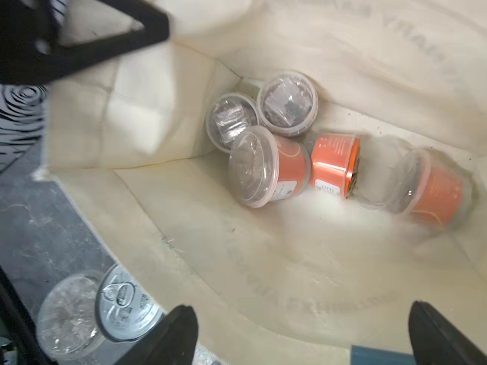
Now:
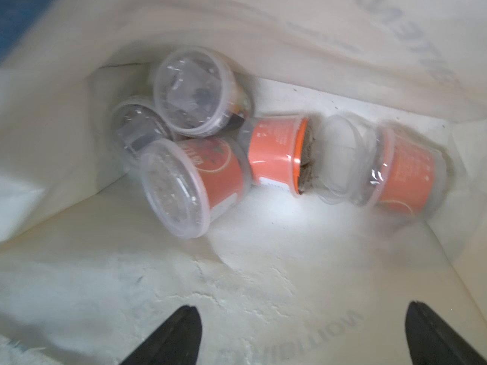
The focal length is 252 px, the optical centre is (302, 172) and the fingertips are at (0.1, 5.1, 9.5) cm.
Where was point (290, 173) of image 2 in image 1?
[343, 178]
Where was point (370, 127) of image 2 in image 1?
[410, 150]
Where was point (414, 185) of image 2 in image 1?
[445, 200]
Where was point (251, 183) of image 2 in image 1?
[307, 183]
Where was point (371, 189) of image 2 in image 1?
[409, 199]
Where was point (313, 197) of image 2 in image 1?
[355, 203]
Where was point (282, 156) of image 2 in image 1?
[338, 163]
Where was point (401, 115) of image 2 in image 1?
[435, 144]
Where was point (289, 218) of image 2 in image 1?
[333, 217]
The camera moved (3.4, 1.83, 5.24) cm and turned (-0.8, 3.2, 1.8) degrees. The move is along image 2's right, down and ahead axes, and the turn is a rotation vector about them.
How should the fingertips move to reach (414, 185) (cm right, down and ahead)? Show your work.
Same point in image 1: (445, 200)
Lens distortion: small, but non-square pixels can throw off triangulation
Depth by eye ≈ 20.7 cm
Right of the camera = (x - centre x) * depth / focal length = (414 - 302) * 20.7 / 252 = 9.2 cm
Down from the camera = (y - centre y) * depth / focal length = (185 - 172) * 20.7 / 252 = 1.1 cm
Offset = (right, down, depth) - fingertips = (9.2, 1.1, 20.7) - (0.1, 5.1, 9.5) = (9.1, -4.0, 11.2) cm
If I closed now, would that point be between the fingertips? no
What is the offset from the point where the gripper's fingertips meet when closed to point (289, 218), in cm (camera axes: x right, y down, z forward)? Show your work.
Same point in image 1: (333, 217)
Lens distortion: small
Without the rotation = (333, 217) rotated by (0.8, -3.2, -1.8) degrees = (320, 212)
Disparity in x = 320 - 289 = 31 px
Pixels from centre = 320 - 302 = 18 px
Depth = (focal length * move right - pixels from centre * move ahead) / disparity = (252 * 3.4 - 18 * 5.24) / 31 = (856.8 - 94.32) / 31 = 762.48 / 31 = 24.6 cm
Right of the camera ≈ -1.3 cm
Down from the camera ≈ 4.1 cm
Offset = (right, down, depth) - fingertips = (-1.3, 4.1, 24.6) - (0.1, 5.1, 9.5) = (-1.4, -1.0, 15.1) cm
If I closed now, would that point be between the fingertips? no
